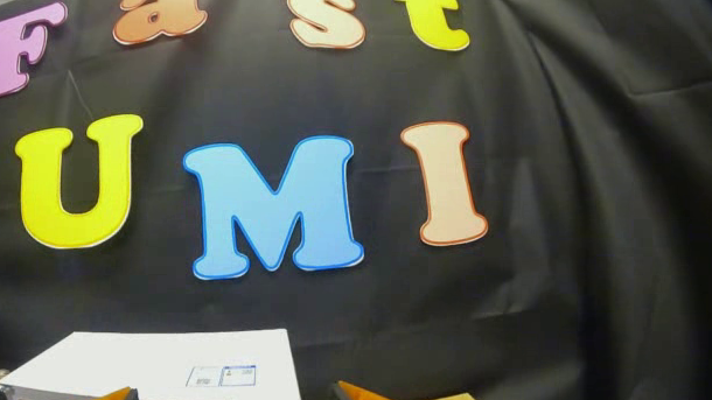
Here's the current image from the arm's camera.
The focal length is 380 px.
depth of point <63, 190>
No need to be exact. Its depth is about 57 cm.
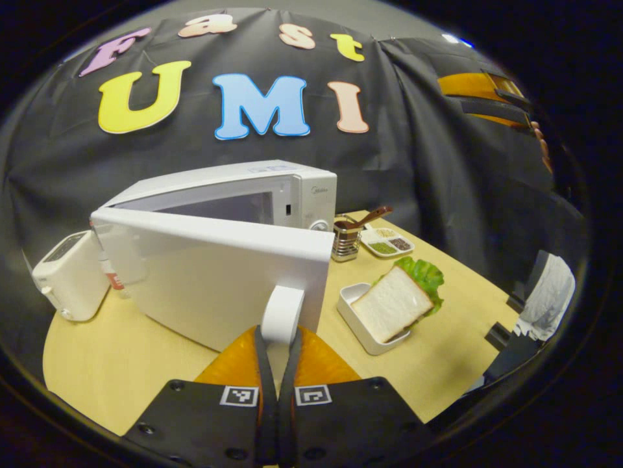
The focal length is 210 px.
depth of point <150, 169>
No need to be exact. Its depth is about 47 cm.
